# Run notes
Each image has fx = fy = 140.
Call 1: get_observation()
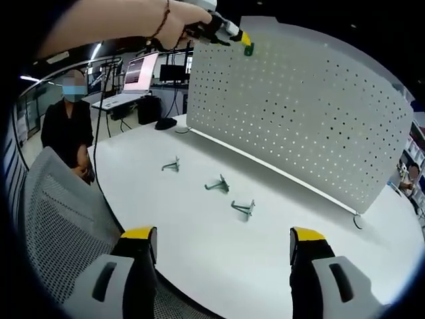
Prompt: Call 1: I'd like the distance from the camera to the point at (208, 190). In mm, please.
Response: 291 millimeters

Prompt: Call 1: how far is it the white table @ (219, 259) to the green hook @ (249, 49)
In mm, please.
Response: 464 millimeters

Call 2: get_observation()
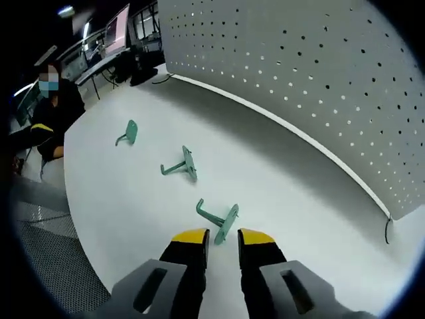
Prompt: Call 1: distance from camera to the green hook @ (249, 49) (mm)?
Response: 278 millimeters

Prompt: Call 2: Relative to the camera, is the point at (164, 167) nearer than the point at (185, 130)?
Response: yes

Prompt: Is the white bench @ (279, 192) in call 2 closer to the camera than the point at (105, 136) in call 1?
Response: yes

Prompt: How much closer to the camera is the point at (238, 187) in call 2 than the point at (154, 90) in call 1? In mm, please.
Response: 2008 millimeters

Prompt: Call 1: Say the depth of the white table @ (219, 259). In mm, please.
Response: 174 millimeters

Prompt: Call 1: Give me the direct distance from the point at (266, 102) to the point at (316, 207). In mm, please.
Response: 296 millimeters

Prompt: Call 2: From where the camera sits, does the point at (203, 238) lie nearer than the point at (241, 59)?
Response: yes

